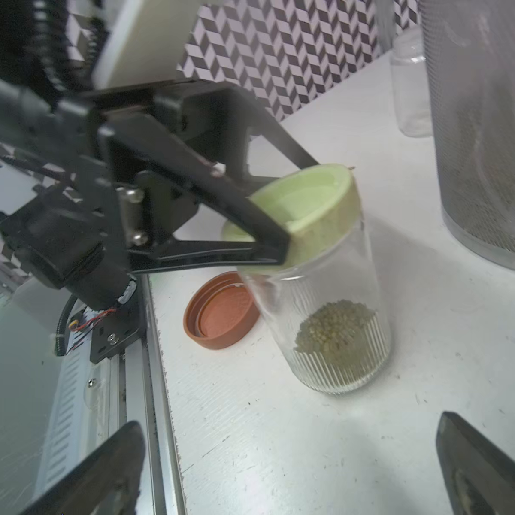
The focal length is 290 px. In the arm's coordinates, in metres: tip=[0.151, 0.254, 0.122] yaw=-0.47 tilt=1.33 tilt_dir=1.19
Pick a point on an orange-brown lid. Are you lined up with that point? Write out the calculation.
Orange-brown lid: at (222, 312)
Spot straight below the gripper: (326, 508)
Error right in the picture ≈ -0.079 m
Error up in the picture ≈ 0.149 m
Picture right, in the arm's axes = (cos(yaw), sin(yaw)) = (cos(-0.47), sin(-0.47)) = (0.892, -0.453)
Picture up, in the arm's axes = (-sin(yaw), cos(yaw)) = (0.453, 0.892)
Move = error right * picture right + error up * picture up = -0.079 * (0.892, -0.453) + 0.149 * (0.453, 0.892) = (-0.003, 0.169) m
New position = tip + move = (0.151, 0.254) + (-0.003, 0.169) = (0.148, 0.423) m
Length of the move = sqrt((-0.003)^2 + 0.169^2) = 0.169 m
Lined up (within 0.02 m)? 0.169 >= 0.02, so no
